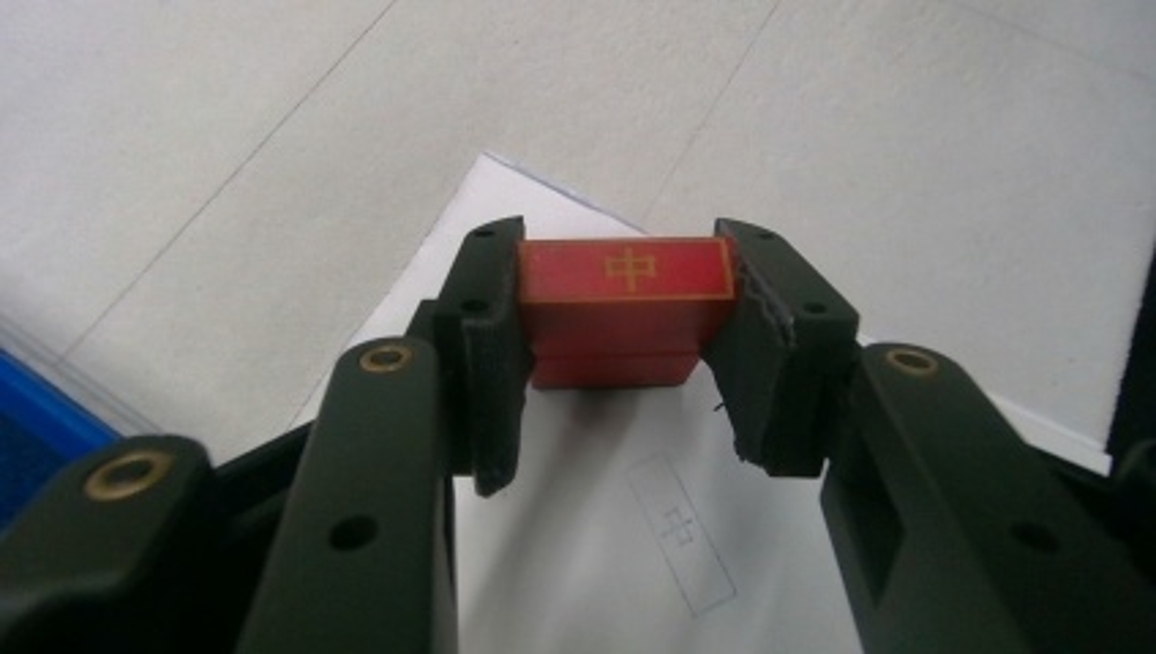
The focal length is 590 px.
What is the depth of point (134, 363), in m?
0.13
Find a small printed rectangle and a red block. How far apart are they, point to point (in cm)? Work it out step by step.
Small printed rectangle: at (682, 532), depth ~ 11.5 cm
Red block: at (620, 309), depth ~ 9.7 cm
Gap in the image plane ~ 4.5 cm
Depth gap = 11.5 - 9.7 = 1.8 cm
Straight-line distance = sqrt(gap in the image plane**2 + depth gap**2) = sqrt(4.5**2 + 1.8**2) = 4.8 cm
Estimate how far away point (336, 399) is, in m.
0.07
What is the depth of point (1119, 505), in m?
0.07
